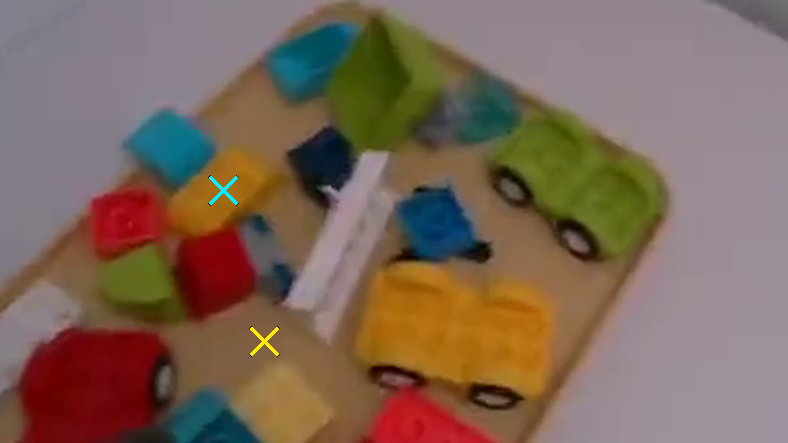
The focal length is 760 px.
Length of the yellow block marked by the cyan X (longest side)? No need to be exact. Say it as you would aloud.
Fifty-nine millimetres

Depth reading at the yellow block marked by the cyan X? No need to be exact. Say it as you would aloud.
Four hundred twelve millimetres

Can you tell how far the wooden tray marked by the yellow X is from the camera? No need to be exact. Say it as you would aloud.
Three hundred ninety millimetres

